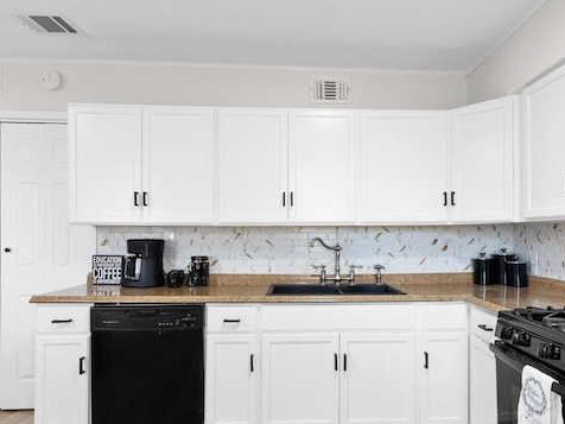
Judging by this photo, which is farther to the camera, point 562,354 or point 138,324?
point 138,324

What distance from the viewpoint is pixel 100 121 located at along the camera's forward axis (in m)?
3.18

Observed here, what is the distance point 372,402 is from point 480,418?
0.60 meters

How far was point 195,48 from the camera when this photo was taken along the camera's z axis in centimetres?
326

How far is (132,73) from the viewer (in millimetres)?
3559

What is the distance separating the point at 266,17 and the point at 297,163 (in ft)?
2.88

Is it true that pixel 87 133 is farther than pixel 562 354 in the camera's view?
Yes

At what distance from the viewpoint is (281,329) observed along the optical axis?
2.77m

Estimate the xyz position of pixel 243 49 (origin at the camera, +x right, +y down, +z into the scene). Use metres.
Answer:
(-0.25, -1.07, 3.26)

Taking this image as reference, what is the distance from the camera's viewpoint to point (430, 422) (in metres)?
2.71

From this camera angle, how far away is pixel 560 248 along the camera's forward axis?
2.80 metres

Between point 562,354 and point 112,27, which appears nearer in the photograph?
point 562,354

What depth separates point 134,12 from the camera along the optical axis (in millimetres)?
2796

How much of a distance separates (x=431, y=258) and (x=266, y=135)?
1472 millimetres

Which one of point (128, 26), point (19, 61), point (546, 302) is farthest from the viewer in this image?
point (19, 61)

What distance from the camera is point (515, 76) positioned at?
2831mm

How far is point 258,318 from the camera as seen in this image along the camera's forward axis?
109 inches

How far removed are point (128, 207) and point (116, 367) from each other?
1000 mm

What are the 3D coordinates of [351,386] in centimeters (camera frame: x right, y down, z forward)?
(40, 101, 274)

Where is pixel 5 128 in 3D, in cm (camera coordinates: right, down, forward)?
(-197, -59, 362)

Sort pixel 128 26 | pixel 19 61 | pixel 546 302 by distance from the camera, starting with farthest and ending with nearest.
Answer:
1. pixel 19 61
2. pixel 128 26
3. pixel 546 302

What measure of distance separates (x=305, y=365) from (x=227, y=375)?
452 mm

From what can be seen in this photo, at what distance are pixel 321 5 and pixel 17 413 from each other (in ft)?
11.0
